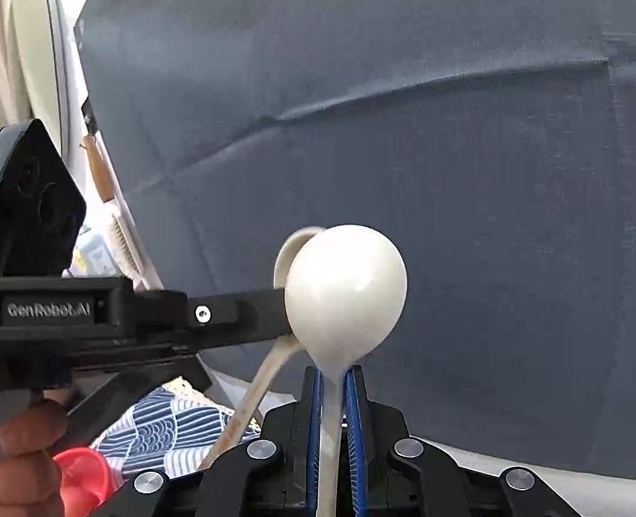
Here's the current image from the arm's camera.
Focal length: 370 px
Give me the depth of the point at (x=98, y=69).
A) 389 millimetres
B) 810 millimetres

A

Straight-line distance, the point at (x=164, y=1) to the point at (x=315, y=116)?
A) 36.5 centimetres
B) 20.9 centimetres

B

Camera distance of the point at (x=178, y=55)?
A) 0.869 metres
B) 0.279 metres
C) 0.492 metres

B

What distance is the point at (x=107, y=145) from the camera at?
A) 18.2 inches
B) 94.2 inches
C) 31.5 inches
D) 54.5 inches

A

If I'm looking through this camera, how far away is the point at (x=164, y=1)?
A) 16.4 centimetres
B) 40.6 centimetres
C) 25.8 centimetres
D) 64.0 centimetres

C

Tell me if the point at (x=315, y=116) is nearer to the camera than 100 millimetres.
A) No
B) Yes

A

